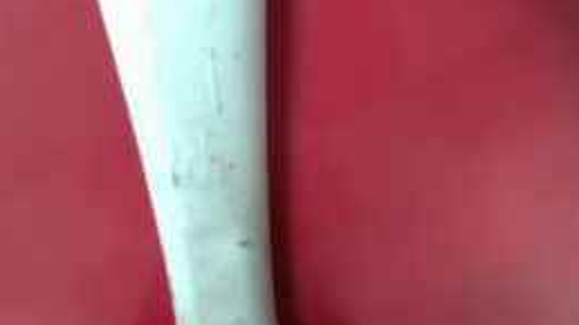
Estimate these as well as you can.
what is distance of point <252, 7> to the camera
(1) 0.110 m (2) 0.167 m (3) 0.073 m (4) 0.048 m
3
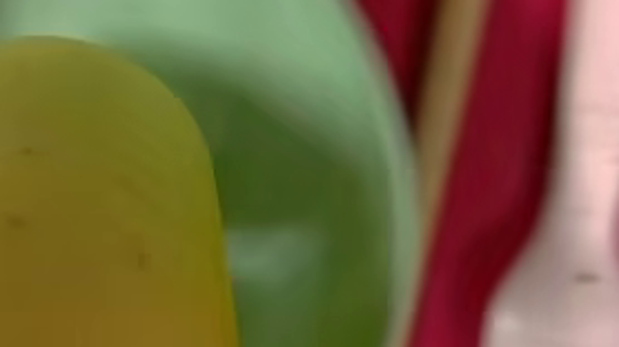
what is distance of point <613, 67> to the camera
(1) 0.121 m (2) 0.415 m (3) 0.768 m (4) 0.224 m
1
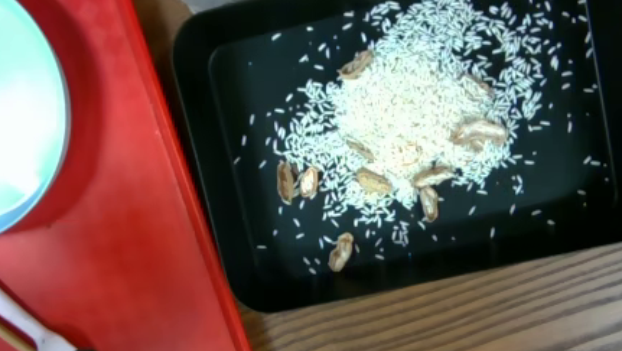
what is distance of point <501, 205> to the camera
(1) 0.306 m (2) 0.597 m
1
